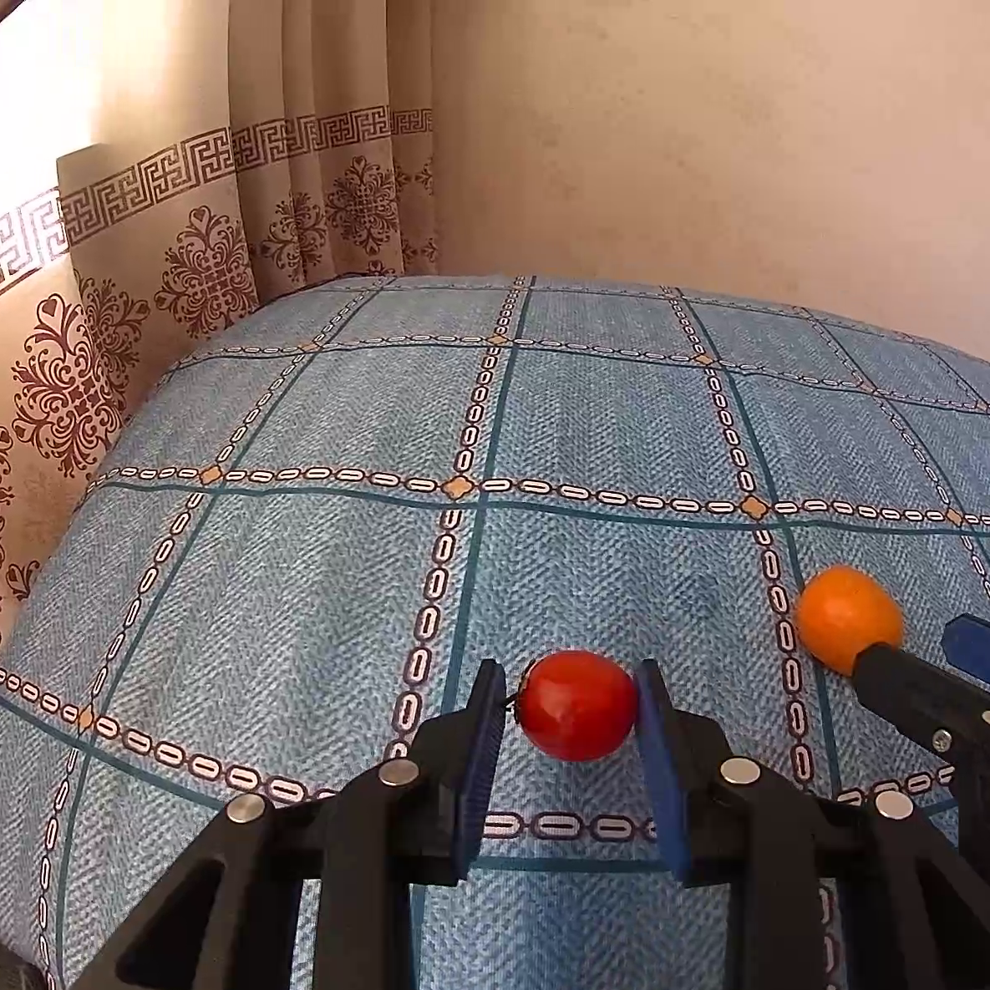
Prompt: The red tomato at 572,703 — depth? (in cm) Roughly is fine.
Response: 11 centimetres.

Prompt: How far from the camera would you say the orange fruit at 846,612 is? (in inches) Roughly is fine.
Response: 6 inches.

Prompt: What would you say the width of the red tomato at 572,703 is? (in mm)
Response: 26 millimetres.

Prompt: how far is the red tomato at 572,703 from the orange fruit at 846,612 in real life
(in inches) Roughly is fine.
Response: 4 inches.

